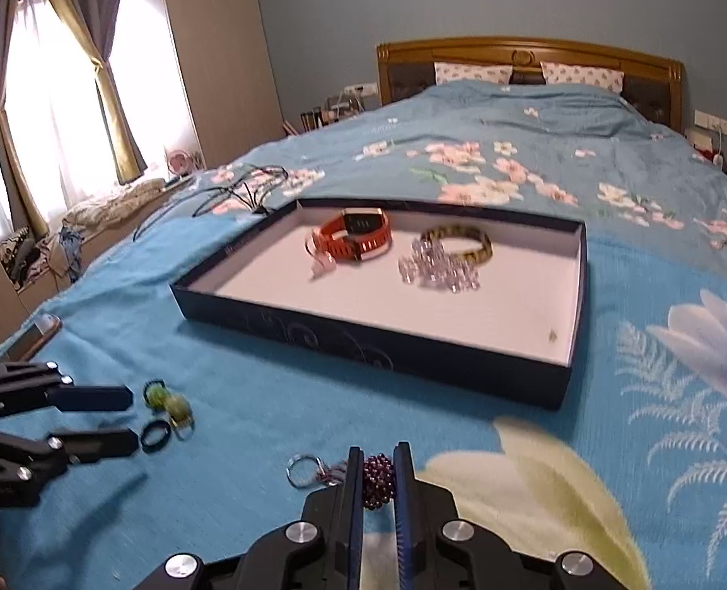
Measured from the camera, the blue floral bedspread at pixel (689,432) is 142mm away.
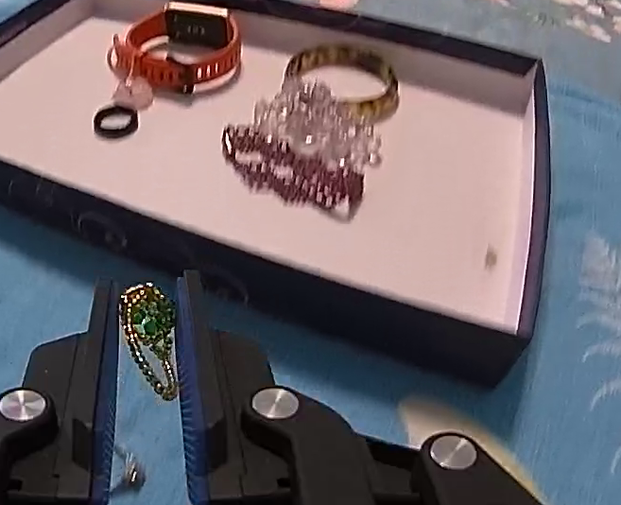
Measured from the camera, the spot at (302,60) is 315mm away.
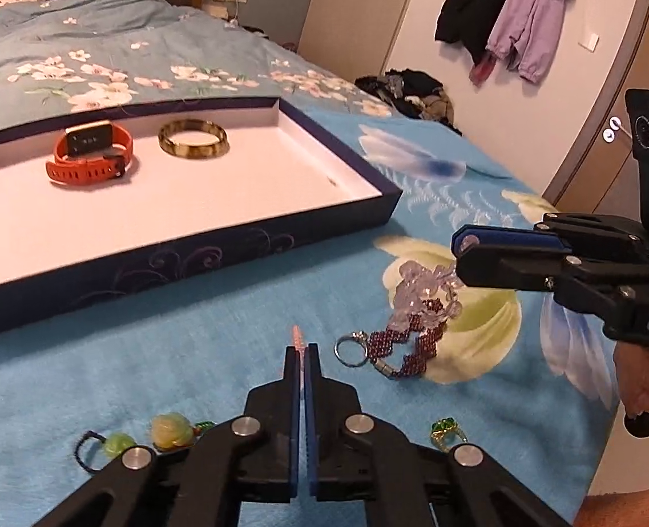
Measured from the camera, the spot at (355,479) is 65mm away.
